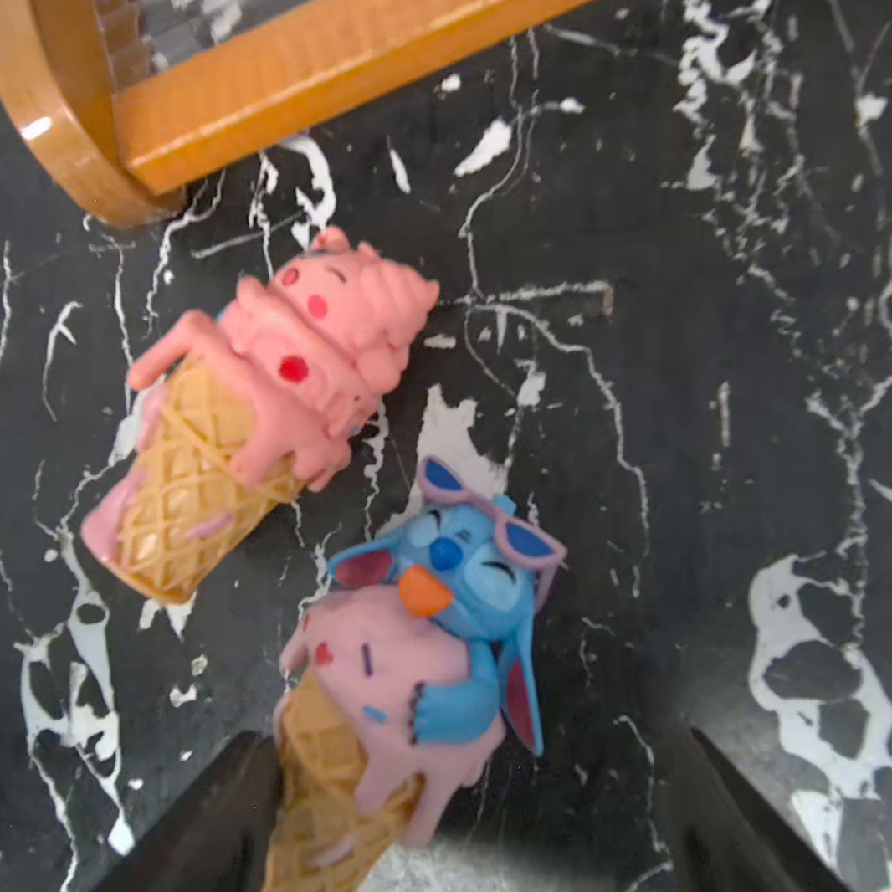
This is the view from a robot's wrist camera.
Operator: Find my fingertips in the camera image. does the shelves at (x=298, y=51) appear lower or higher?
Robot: higher
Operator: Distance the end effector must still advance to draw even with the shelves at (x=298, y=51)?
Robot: 2.8 inches
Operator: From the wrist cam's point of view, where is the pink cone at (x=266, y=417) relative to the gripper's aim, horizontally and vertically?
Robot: 1.4 inches to the left; 1.9 inches up
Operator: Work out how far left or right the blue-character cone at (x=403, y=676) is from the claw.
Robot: 0.4 inches to the left
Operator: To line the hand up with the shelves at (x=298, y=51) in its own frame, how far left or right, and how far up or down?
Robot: 1.4 inches to the left; 4.0 inches up
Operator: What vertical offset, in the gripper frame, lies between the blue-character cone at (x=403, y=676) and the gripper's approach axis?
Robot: 0.8 inches up
